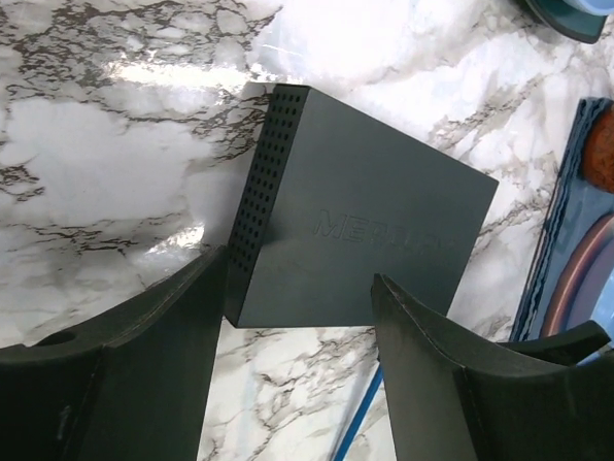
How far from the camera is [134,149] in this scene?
0.471 ft

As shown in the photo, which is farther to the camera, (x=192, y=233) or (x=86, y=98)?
(x=192, y=233)

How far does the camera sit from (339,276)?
18.9 centimetres

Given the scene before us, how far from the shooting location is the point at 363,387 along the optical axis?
276 mm

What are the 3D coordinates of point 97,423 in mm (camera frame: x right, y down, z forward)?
(-32, 30, 62)

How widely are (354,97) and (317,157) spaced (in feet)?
0.173

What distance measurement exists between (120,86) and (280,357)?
5.99 inches

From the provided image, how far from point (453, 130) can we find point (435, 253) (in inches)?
3.14

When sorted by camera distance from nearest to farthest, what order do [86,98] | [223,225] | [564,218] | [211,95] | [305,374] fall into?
[86,98], [211,95], [223,225], [305,374], [564,218]

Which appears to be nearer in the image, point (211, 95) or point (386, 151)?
point (211, 95)

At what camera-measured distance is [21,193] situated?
128mm

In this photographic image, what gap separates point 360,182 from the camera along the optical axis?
179 millimetres

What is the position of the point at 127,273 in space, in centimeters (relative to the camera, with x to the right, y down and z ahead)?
(-6.9, 1.7, 15.6)

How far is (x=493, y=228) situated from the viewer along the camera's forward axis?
0.316 metres

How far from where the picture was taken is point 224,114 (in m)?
0.159

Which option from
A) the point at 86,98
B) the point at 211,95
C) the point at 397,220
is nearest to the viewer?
the point at 86,98

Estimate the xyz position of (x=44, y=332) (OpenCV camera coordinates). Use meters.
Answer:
(-0.094, 0.037, 0.145)

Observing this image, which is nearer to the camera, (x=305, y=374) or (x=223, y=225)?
(x=223, y=225)

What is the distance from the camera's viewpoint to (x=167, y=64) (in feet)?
0.464

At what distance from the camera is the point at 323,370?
24.5 centimetres

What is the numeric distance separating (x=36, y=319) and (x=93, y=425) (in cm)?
10.2

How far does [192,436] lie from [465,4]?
0.798 ft

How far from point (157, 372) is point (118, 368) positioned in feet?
0.055
